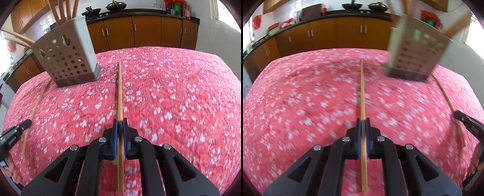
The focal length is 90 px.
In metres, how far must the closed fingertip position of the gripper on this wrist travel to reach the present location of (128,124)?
0.010

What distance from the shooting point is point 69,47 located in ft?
0.442

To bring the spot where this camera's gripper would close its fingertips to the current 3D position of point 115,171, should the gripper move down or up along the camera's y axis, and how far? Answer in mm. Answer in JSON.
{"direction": "down", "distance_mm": 57}

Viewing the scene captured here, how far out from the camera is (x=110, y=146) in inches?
2.86

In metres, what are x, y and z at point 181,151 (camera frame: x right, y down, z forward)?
(0.081, 0.072, 0.089)

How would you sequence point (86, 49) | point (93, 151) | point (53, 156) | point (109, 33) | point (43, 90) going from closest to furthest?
point (93, 151) → point (53, 156) → point (86, 49) → point (43, 90) → point (109, 33)

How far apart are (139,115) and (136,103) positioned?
0.023 meters

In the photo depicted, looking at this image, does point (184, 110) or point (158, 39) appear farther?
point (158, 39)

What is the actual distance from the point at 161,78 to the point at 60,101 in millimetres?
225

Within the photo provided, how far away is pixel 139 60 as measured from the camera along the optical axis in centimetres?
23.7

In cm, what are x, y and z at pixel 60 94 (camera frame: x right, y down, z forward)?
(-14.8, -0.8, 19.4)

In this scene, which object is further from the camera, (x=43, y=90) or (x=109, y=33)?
(x=109, y=33)

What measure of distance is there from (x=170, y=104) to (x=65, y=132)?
18.3 centimetres

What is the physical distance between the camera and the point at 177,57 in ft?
0.774

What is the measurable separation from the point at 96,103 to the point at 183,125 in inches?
5.95

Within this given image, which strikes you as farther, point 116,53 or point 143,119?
point 116,53

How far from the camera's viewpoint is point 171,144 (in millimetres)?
99

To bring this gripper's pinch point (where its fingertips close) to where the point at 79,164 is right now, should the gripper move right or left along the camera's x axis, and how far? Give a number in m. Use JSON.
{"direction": "left", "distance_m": 0.035}

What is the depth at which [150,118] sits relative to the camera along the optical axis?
5.15 inches

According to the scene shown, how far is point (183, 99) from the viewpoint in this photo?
139 mm

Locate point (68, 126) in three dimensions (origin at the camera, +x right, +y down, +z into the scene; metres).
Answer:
(-0.091, 0.049, 0.138)

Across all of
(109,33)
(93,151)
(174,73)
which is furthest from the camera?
(109,33)

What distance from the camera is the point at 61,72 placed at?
7.11 inches

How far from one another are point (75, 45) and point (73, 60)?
0.036m

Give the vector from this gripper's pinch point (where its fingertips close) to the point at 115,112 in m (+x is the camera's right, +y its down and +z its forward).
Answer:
(-0.009, -0.014, 0.017)

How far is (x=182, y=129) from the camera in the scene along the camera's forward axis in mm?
108

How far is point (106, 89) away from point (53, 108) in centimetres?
12.8
